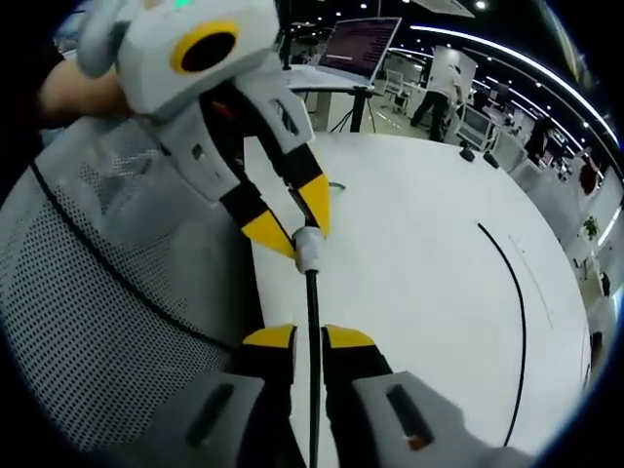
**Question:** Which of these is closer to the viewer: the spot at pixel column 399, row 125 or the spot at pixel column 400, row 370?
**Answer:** The spot at pixel column 400, row 370 sits closer.

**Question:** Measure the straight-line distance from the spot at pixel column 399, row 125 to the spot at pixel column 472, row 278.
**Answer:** Just about 146.1 in.

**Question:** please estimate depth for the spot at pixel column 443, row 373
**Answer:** 6.6 in.

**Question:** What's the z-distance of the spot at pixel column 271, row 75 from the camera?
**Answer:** That's 3.4 in.

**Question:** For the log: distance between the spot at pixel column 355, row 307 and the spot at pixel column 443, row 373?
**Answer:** Just about 5.8 in.

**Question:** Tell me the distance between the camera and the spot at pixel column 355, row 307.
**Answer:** About 8.7 in from the camera.

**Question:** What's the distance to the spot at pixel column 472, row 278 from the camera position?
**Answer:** Approximately 10.2 in.

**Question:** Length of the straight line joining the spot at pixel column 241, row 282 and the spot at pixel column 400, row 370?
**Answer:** Around 8.4 in, point to point.

